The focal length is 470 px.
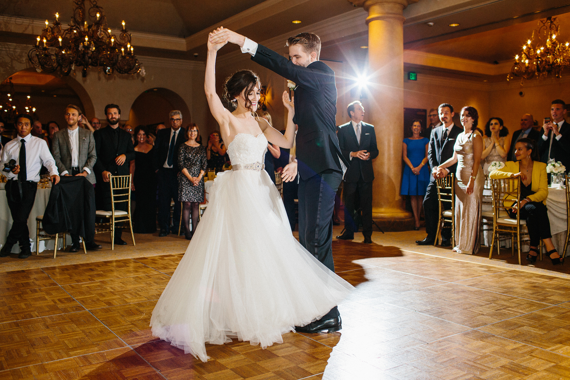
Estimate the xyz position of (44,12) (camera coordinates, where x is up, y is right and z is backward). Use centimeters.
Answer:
(334, -452, -887)

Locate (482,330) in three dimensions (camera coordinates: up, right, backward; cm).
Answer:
(-80, 114, -271)

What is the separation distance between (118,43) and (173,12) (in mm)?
2797

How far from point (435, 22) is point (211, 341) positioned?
664 centimetres

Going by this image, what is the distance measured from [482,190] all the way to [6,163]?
5.12 m

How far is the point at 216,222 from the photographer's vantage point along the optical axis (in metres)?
2.58

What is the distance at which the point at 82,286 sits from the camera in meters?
3.80

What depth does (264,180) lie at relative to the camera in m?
2.76

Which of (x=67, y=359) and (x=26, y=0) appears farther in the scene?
(x=26, y=0)

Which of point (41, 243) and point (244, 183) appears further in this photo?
point (41, 243)

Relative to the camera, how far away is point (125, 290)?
3.68 meters

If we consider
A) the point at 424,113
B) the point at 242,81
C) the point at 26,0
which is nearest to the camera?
the point at 242,81

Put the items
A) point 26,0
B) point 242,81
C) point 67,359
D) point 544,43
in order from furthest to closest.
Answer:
point 544,43, point 26,0, point 242,81, point 67,359

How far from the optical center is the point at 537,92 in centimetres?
1269

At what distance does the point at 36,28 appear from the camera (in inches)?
348

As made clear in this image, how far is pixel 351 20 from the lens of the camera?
7.89 metres

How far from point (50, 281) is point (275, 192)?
241 centimetres

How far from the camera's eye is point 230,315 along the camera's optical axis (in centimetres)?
246

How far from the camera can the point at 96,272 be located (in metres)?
4.32

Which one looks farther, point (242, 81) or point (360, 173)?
point (360, 173)

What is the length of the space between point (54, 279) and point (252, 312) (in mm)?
2461

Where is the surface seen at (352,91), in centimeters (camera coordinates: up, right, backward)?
(222, 153, -1062)

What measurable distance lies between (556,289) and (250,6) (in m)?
6.83
